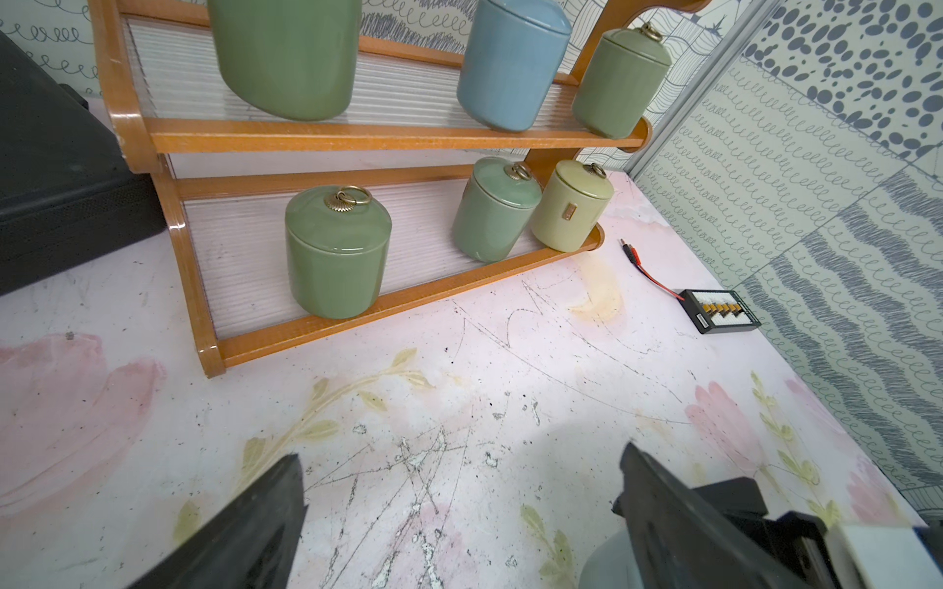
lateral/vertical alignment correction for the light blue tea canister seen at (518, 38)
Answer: 3.8 centimetres right, 12.9 centimetres up.
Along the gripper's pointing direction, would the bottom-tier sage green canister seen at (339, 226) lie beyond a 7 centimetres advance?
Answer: Yep.
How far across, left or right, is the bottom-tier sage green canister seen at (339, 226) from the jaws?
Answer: 8.8 centimetres left.
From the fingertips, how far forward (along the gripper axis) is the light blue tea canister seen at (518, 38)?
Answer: 21.9 centimetres.
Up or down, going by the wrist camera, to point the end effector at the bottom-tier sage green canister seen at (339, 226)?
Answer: Up.
